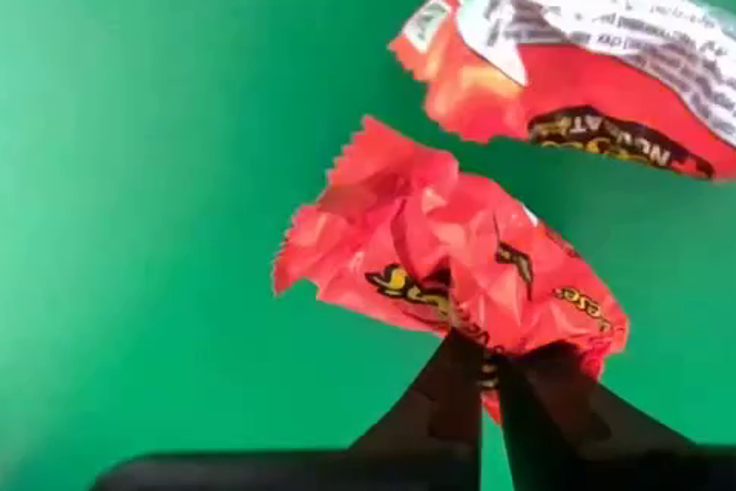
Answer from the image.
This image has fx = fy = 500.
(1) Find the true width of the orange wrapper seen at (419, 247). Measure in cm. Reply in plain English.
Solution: The orange wrapper seen at (419, 247) has a width of 3.0 cm.
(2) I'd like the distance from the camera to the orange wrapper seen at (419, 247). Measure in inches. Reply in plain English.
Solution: Relative to the camera, the orange wrapper seen at (419, 247) sits at a depth of 3.4 in.
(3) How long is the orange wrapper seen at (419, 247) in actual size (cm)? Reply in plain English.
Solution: The actual length of the orange wrapper seen at (419, 247) is close to 5.6 cm.
